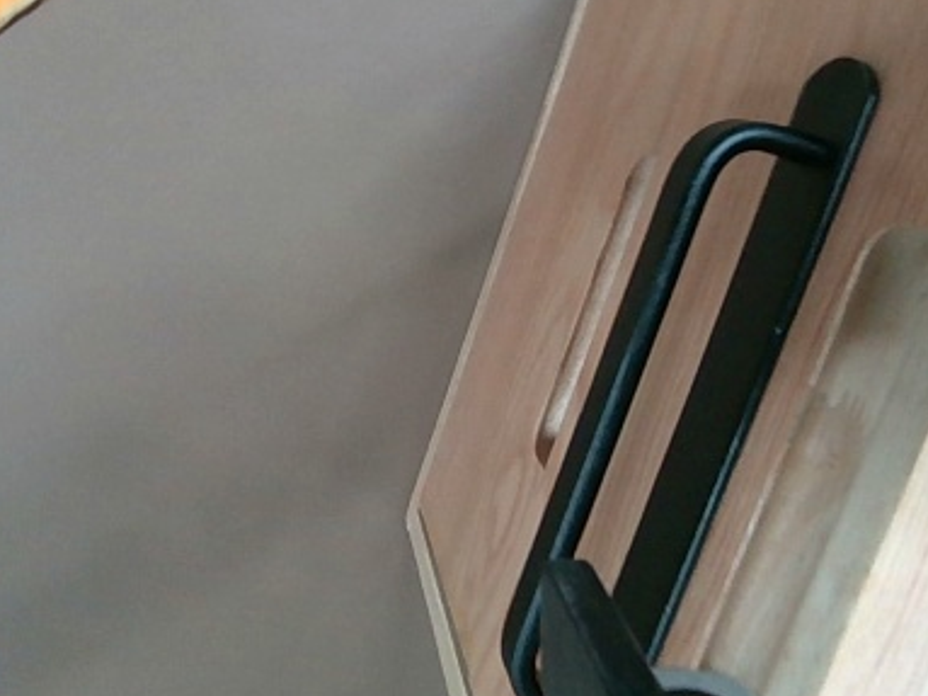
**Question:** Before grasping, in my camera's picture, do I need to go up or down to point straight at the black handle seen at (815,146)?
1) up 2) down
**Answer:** 1) up

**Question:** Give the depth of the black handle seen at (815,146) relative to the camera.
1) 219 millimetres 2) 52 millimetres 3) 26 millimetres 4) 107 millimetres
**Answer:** 1) 219 millimetres

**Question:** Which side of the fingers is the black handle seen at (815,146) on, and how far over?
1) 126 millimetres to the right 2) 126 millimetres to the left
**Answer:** 1) 126 millimetres to the right

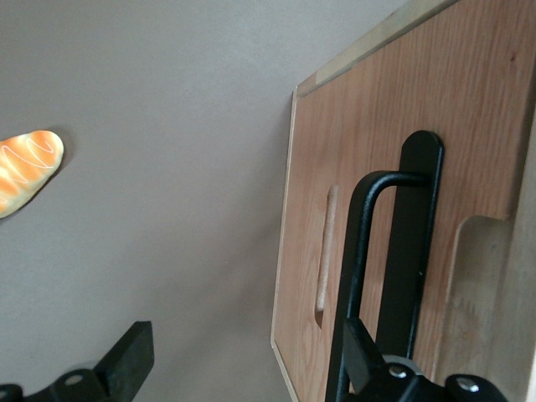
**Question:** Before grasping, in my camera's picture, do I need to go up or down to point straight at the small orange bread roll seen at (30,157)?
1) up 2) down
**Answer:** 1) up

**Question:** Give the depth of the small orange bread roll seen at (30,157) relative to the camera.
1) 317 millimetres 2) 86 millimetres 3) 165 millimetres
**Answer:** 1) 317 millimetres

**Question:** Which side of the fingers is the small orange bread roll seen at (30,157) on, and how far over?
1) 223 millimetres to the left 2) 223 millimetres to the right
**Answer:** 1) 223 millimetres to the left

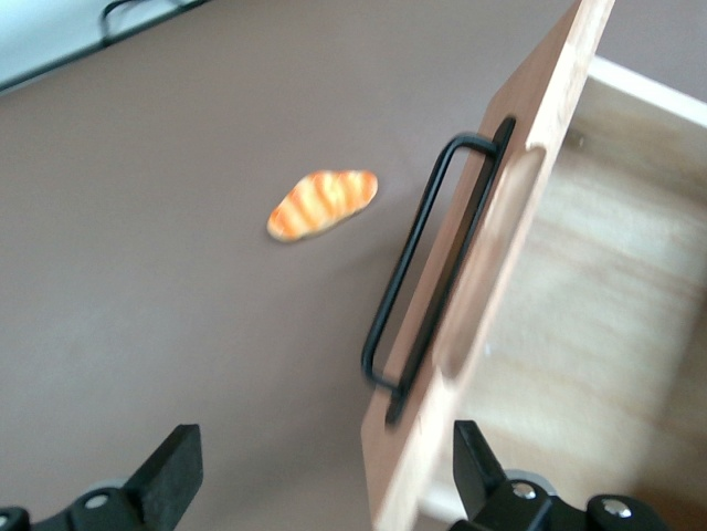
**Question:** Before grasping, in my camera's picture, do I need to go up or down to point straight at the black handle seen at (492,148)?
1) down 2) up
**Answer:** 2) up

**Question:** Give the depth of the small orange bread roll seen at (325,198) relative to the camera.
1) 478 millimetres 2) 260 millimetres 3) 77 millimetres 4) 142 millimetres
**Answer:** 1) 478 millimetres

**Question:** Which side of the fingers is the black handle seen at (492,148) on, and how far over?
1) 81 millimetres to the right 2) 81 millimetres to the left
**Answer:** 1) 81 millimetres to the right

